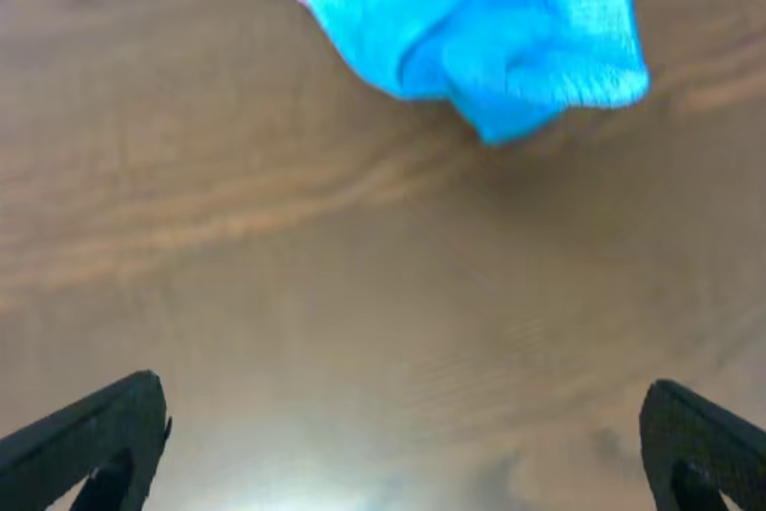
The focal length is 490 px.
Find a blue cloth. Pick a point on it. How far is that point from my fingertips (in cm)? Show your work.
Where the fingertips would meet: pixel (398, 416), depth: about 9.5 cm
Blue cloth: pixel (505, 40), depth: about 30.5 cm
Ahead = object depth - fingertip depth = 30.5 - 9.5 = 21.0 cm
Right of the fingertips: about 6.6 cm
Down from the fingertips: about -15.7 cm
Distance = sqrt(ahead^2 + right^2 + down^2) = sqrt(21.0^2 + 6.6^2 + (-15.7)^2) = 27.0 cm
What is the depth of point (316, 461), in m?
0.30
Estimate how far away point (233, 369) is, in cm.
32.0
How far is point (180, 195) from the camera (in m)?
0.35
